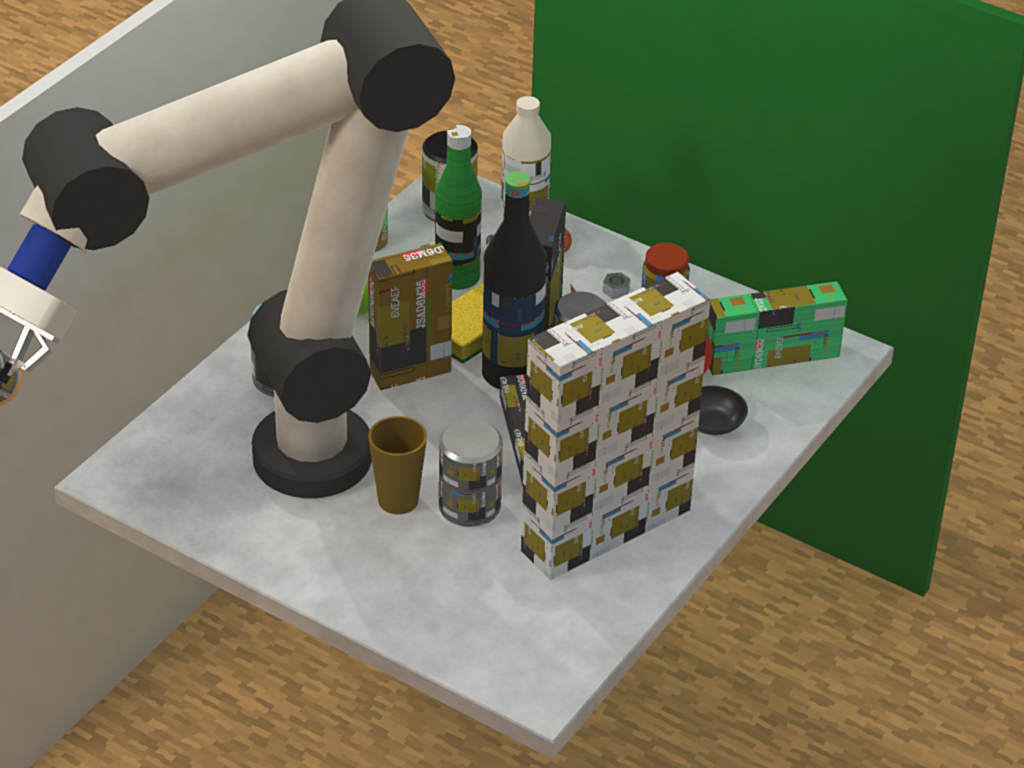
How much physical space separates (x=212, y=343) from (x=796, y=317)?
2.808ft

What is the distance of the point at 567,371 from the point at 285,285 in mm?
1015

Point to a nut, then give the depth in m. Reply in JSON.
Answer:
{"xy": [616, 285], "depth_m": 3.374}

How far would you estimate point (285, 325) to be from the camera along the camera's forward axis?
2.976 m

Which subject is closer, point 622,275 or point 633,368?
point 633,368

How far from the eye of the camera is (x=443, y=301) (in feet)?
10.433

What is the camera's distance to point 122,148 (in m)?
2.806

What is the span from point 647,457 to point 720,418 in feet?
0.852

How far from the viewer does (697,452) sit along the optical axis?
3160mm

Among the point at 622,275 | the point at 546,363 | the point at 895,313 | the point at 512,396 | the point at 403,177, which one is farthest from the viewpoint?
the point at 403,177

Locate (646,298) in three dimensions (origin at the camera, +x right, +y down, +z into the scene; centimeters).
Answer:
(14.9, -9.5, 286.6)

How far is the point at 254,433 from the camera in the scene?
311.8 centimetres

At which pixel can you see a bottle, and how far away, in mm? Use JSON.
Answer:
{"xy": [459, 210], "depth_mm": 3302}

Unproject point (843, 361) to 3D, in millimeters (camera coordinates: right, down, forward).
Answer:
(422, -29, 3296)

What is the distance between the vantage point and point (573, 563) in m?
2.997

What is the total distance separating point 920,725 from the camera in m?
3.720

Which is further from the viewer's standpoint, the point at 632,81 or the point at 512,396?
the point at 632,81

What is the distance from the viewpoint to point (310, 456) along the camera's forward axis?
121.02 inches

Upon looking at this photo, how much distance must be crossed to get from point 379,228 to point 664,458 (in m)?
0.424
